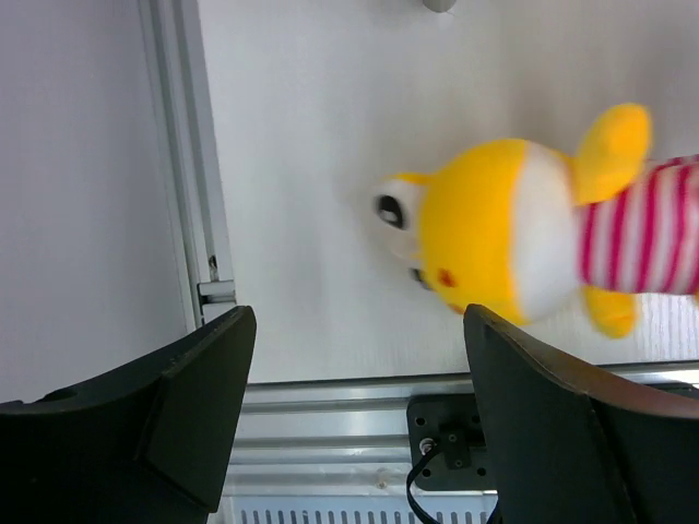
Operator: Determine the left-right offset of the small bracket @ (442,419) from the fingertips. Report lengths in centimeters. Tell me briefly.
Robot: My estimate is 6.4cm to the right.
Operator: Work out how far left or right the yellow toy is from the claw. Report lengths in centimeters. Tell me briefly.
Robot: It's 7.6cm to the right.
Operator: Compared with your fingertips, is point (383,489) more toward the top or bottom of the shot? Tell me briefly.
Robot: Point (383,489) is closer to the bottom edge than the fingertips.
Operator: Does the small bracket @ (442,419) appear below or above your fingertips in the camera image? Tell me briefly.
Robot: In the camera image, the small bracket @ (442,419) is below the fingertips.
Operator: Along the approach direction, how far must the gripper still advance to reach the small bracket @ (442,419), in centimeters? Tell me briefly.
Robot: 3.4cm along the approach axis.
